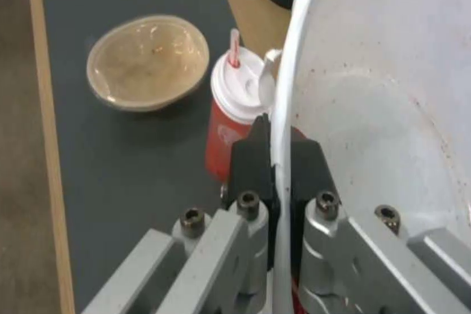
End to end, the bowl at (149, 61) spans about 213 millimeters.
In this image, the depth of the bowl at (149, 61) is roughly 535 millimeters.
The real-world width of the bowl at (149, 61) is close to 150 millimeters.
